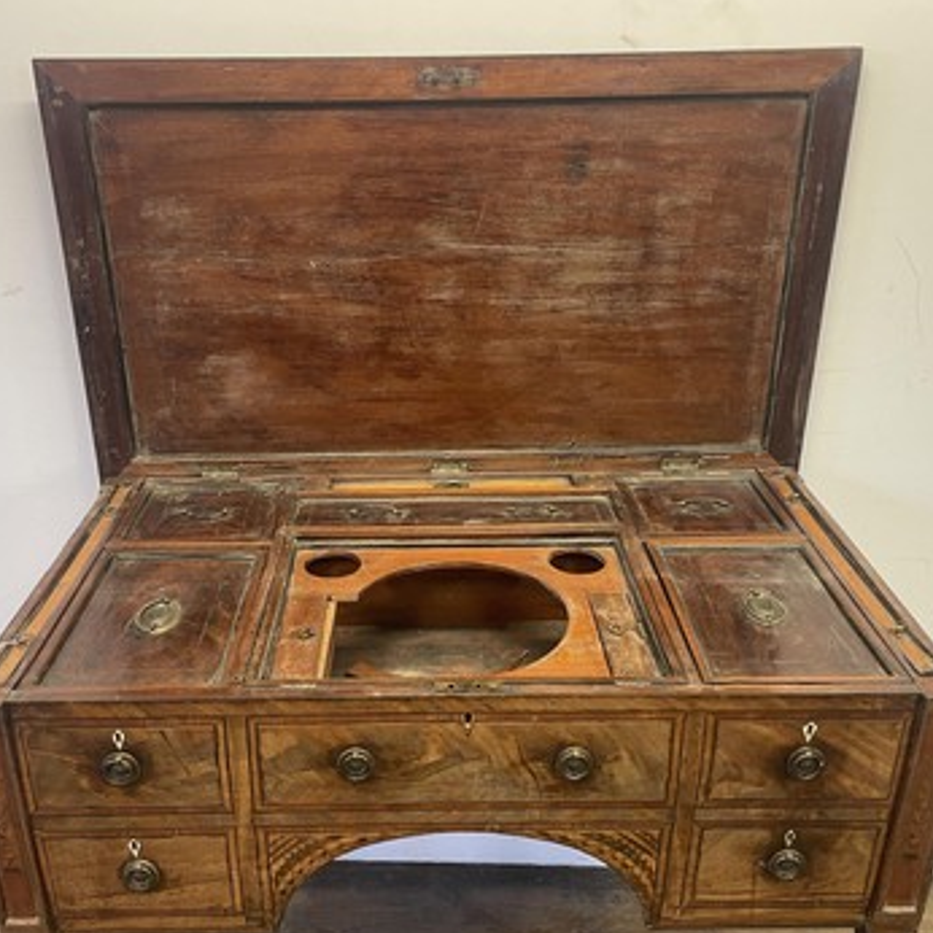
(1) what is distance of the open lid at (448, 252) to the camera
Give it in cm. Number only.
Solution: 150
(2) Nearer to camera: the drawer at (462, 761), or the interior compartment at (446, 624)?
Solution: drawer
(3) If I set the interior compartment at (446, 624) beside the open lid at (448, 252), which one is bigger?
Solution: open lid
